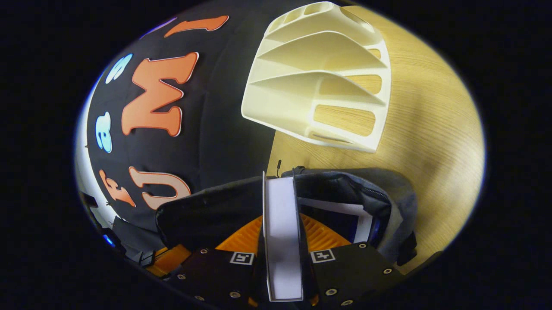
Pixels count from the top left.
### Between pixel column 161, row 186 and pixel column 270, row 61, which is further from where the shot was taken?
pixel column 161, row 186

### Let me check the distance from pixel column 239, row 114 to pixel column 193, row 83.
approximately 23.2 cm

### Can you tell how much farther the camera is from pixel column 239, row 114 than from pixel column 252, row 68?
approximately 22.9 cm

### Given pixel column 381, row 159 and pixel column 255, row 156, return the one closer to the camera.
pixel column 381, row 159

